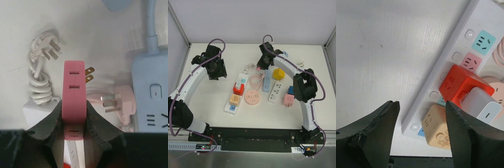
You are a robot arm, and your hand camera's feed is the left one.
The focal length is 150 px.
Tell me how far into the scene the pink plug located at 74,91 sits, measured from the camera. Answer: 11.0 cm.
